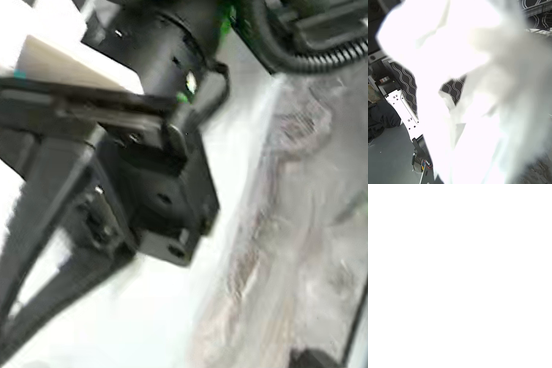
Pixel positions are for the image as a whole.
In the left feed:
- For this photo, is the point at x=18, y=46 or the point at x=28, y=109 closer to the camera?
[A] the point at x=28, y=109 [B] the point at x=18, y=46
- B
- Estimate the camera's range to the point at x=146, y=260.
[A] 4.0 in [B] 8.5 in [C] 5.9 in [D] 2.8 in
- B
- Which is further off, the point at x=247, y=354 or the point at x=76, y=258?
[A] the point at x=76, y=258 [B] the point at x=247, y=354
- B
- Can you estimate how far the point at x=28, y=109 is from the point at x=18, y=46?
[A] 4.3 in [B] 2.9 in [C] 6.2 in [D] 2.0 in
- D
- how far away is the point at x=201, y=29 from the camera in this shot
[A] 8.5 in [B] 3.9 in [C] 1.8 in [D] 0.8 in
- A
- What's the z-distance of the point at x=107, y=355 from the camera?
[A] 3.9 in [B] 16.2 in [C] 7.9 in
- C
